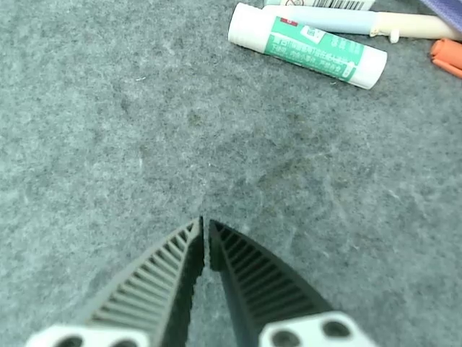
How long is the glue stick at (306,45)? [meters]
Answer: I make the glue stick at (306,45) about 0.081 meters.
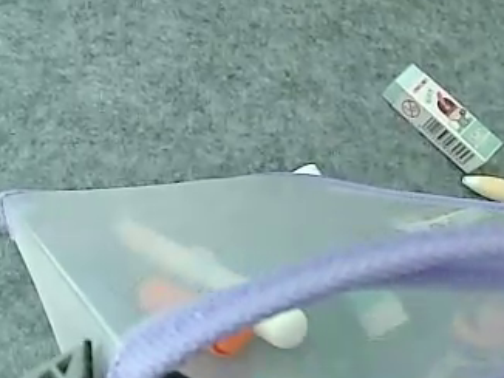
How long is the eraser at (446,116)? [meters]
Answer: I make the eraser at (446,116) about 0.062 meters.
